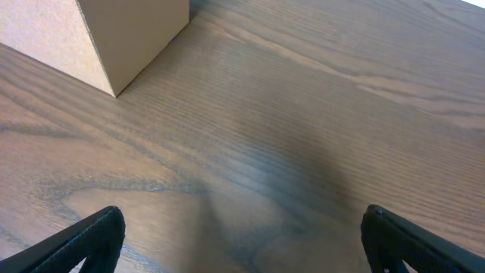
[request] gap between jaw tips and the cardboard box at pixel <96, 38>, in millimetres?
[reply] 165 mm
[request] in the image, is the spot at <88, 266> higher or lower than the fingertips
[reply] lower
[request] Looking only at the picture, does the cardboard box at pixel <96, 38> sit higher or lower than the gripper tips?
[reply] higher
